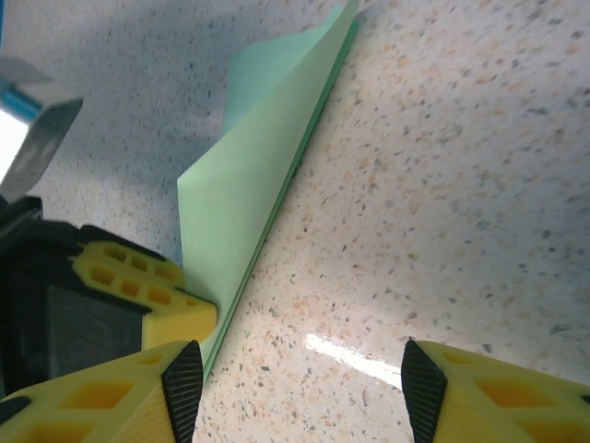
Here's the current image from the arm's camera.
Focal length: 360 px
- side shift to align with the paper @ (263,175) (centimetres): 1.5 to the left
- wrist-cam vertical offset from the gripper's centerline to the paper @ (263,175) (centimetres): 2.6 up
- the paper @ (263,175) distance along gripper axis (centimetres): 7.0
